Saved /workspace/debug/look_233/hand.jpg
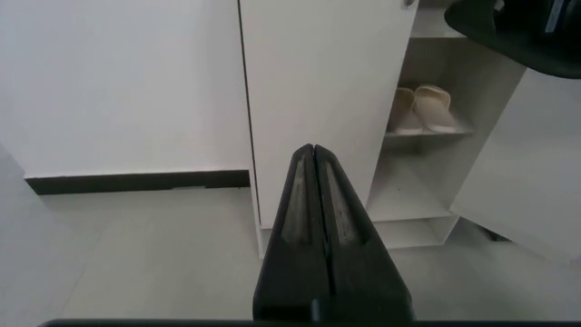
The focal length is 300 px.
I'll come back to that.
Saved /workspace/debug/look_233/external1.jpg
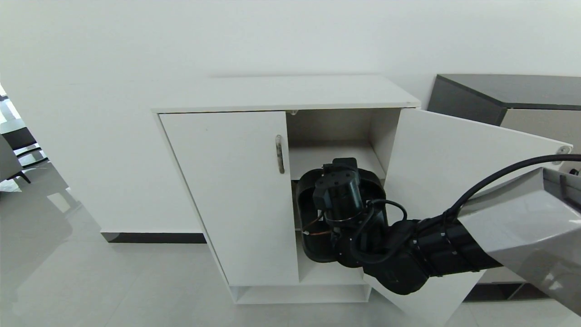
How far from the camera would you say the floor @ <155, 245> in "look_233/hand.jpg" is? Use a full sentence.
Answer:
The distance from the camera to the floor @ <155, 245> in "look_233/hand.jpg" comes out to 76.9cm.
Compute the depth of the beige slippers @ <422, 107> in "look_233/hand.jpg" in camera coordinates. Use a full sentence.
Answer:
Relative to the camera, the beige slippers @ <422, 107> in "look_233/hand.jpg" sits at a depth of 62.8cm.
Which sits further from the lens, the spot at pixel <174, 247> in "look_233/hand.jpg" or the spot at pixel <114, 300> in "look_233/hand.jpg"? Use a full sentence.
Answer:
Of the spot at pixel <114, 300> in "look_233/hand.jpg" and the spot at pixel <174, 247> in "look_233/hand.jpg", the more distant from the viewpoint is the spot at pixel <174, 247> in "look_233/hand.jpg".
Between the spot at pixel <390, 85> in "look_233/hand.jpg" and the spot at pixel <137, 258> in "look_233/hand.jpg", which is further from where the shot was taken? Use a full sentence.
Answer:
From the camera's viewpoint, the farther of the spot at pixel <137, 258> in "look_233/hand.jpg" and the spot at pixel <390, 85> in "look_233/hand.jpg" is the spot at pixel <137, 258> in "look_233/hand.jpg".
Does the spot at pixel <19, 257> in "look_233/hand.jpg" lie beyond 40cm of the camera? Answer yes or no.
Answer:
Yes
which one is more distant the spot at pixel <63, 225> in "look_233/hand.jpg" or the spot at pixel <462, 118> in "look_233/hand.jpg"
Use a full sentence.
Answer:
Depth comparison of the spot at pixel <63, 225> in "look_233/hand.jpg" and the spot at pixel <462, 118> in "look_233/hand.jpg": the farther is the spot at pixel <63, 225> in "look_233/hand.jpg".
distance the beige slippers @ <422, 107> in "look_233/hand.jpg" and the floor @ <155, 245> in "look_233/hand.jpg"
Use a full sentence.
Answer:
The actual distance between the beige slippers @ <422, 107> in "look_233/hand.jpg" and the floor @ <155, 245> in "look_233/hand.jpg" is close to 73.0cm.
